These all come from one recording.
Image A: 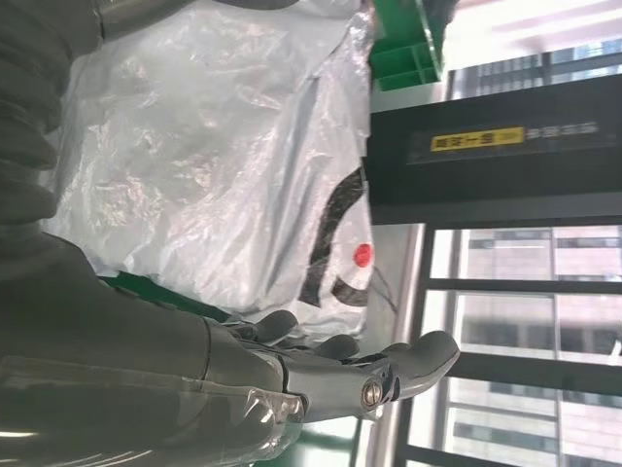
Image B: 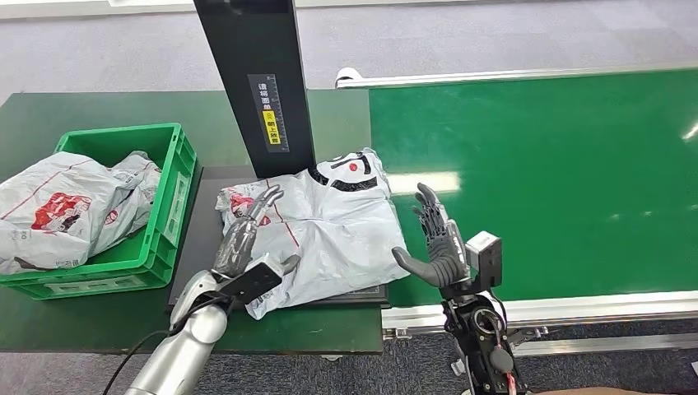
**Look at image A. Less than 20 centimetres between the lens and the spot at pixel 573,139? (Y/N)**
N

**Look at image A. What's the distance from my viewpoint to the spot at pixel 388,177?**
45.5 centimetres

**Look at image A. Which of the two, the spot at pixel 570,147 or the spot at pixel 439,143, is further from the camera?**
The spot at pixel 439,143

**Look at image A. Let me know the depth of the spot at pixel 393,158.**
46.7 centimetres

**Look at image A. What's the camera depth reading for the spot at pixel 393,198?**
43.8 centimetres

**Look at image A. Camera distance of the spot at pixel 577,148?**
37.0 centimetres

